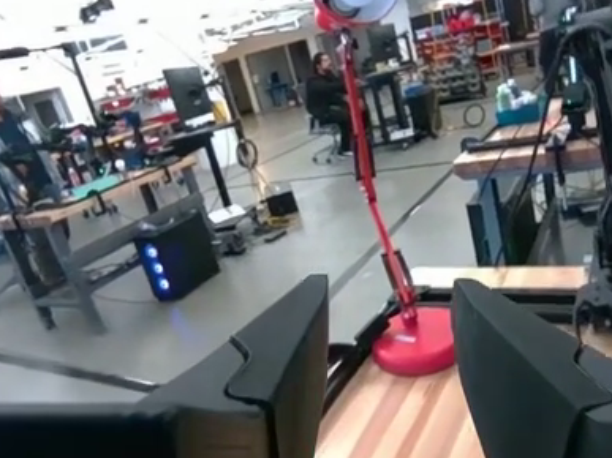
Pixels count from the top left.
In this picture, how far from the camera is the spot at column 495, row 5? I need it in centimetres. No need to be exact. I'd say 523 centimetres.
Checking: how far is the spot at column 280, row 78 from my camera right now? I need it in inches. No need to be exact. Depth: 235 inches.
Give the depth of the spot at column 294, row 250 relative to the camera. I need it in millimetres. Its depth is about 4074 millimetres.
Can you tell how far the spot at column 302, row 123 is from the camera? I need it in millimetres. It's about 6153 millimetres away.
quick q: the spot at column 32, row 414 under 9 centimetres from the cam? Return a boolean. True
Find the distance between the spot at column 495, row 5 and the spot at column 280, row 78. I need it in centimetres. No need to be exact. Looks like 251 centimetres.
